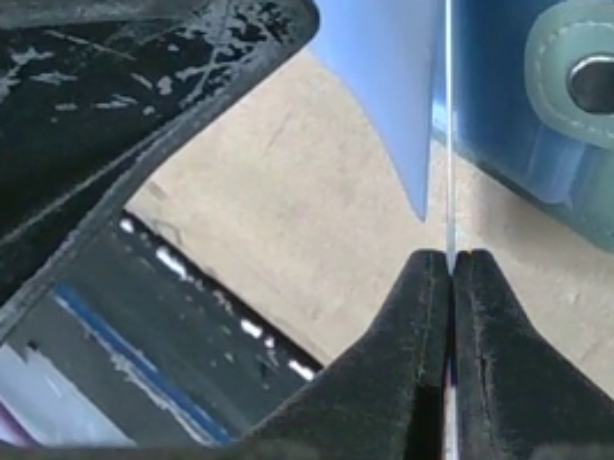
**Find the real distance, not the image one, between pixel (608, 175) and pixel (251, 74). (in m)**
0.070 m

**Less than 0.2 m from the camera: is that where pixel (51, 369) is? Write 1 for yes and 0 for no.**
0

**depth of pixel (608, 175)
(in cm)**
16.5 cm

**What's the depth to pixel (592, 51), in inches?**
4.7 in

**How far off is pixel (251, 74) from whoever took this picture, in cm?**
12.7 cm

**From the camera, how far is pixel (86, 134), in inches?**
4.9 in

